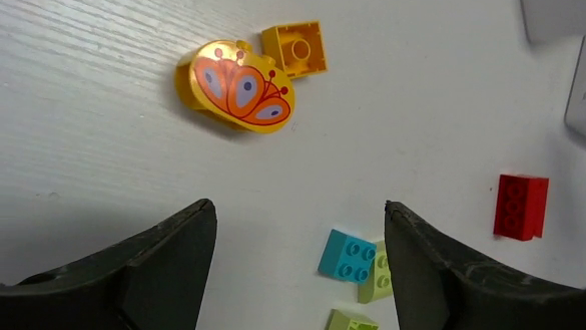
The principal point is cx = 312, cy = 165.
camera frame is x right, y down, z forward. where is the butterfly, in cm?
(-3.9, -4.0, 20.9)
